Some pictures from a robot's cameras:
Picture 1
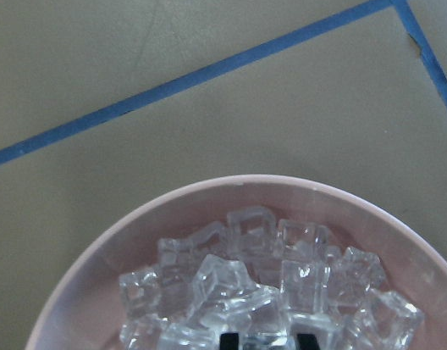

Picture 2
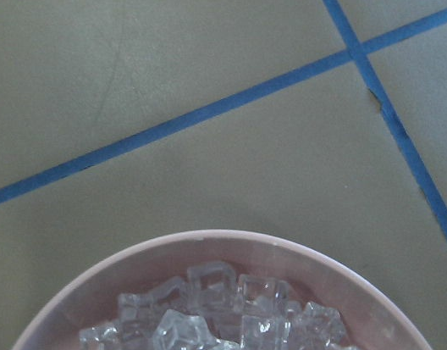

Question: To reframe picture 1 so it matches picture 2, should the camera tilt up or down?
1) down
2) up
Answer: 2

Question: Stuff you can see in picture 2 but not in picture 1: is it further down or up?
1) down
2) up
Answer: 2

